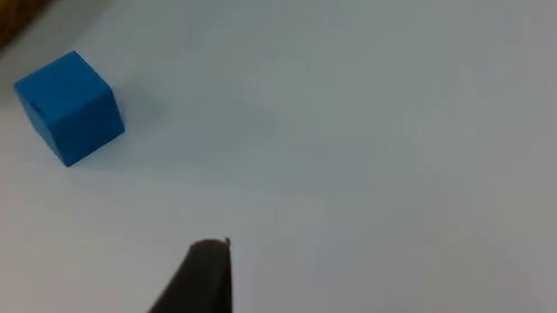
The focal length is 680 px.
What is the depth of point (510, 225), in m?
0.432
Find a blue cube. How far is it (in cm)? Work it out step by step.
Position in the image: (70, 108)
Endpoints: (46, 65), (97, 149)
Span in pixels = sqrt((97 - 46)^2 + (149 - 65)^2) = 98 px
Physical span ≈ 6.8 cm
Depth = focal length * physical span / span in pixels = 680 * 6.8 / 98 = 47.2 cm
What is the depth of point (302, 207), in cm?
44.9
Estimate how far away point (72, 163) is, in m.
0.481
